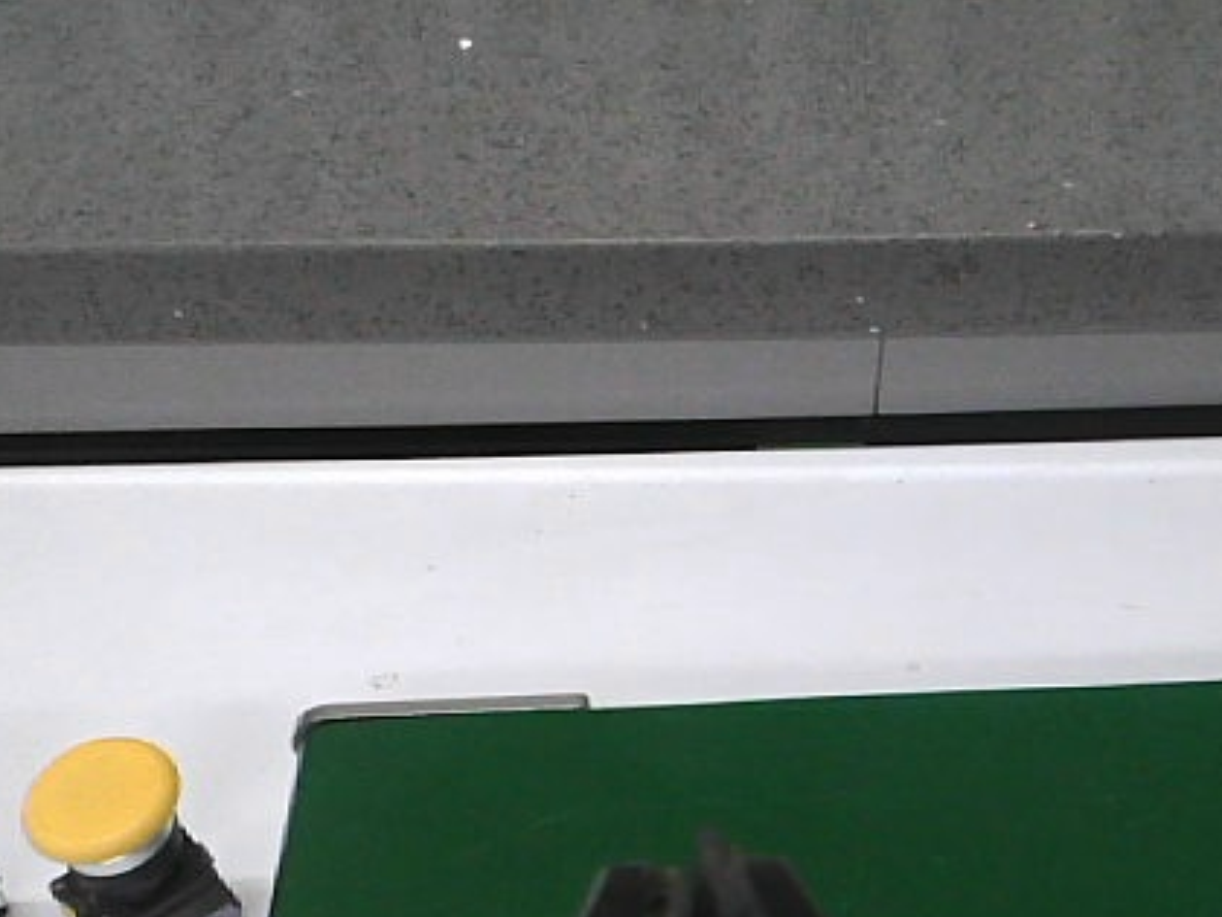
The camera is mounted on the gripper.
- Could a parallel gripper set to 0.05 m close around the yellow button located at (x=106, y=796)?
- yes
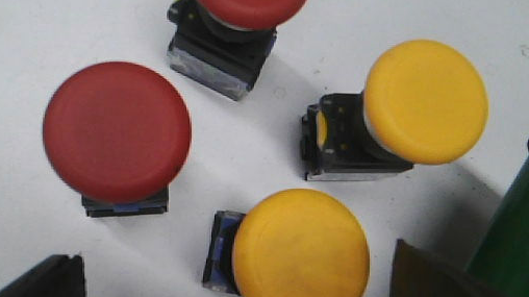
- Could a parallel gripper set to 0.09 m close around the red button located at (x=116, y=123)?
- yes
